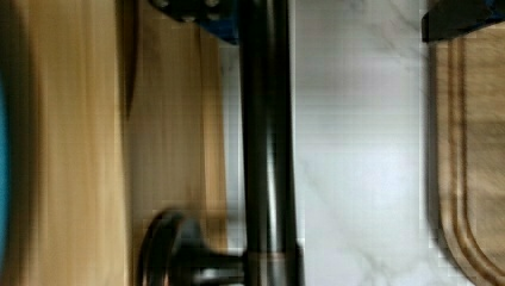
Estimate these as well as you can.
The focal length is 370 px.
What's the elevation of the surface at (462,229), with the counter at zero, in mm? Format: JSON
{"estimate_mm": 16}
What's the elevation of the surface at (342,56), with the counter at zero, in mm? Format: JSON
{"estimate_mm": 0}
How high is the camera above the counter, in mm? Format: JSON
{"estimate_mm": 234}
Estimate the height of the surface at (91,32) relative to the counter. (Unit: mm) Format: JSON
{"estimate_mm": 129}
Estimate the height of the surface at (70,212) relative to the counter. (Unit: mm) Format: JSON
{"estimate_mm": 130}
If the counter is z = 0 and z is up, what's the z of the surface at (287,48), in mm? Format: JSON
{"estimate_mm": 84}
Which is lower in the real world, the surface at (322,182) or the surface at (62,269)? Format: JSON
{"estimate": "surface at (322,182)"}
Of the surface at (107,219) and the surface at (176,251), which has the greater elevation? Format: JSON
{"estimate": "surface at (107,219)"}
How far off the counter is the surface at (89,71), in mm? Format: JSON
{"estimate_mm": 130}
